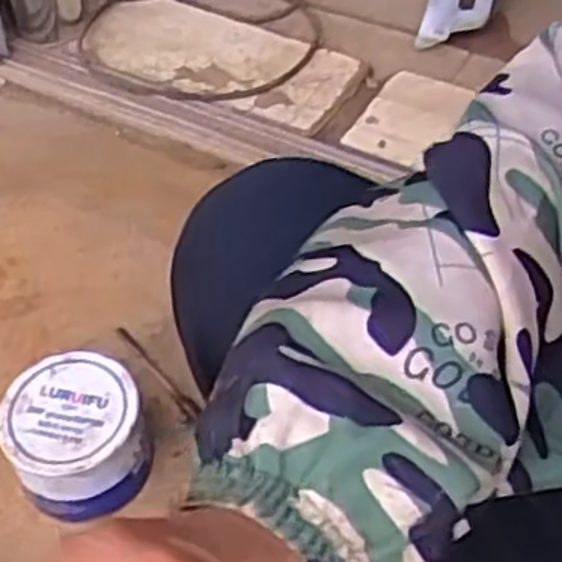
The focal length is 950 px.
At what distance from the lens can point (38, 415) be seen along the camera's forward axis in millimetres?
852

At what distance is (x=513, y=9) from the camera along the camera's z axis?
1.46 metres

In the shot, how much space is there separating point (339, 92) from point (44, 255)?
0.51m

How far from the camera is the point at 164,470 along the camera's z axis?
920 millimetres

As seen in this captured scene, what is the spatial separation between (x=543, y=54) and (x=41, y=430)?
1.889 ft

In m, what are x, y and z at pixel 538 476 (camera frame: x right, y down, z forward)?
(0.110, 0.083, 0.413)

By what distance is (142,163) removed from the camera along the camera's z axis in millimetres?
1275

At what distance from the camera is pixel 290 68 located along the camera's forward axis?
1408 millimetres

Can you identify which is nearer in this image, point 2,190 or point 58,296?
point 58,296

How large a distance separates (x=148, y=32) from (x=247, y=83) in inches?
9.08

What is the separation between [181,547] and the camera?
0.871ft

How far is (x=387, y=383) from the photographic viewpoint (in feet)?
1.12

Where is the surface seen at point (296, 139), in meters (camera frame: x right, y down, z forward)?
(0.021, -0.195, 1.300)

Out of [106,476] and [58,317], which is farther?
[58,317]

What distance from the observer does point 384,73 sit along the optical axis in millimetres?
1389

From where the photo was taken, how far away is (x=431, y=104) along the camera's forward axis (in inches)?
53.29

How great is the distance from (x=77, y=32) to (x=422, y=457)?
1324 mm

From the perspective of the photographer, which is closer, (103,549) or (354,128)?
(103,549)

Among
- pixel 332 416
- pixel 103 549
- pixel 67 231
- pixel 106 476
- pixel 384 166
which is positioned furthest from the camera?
pixel 384 166

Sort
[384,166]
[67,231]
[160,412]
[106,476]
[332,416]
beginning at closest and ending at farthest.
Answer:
[332,416], [106,476], [160,412], [67,231], [384,166]

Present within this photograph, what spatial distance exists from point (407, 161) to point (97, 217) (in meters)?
0.42

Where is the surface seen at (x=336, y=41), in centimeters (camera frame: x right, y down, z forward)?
(8.6, -37.0, 144.5)

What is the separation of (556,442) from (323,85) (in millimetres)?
1016
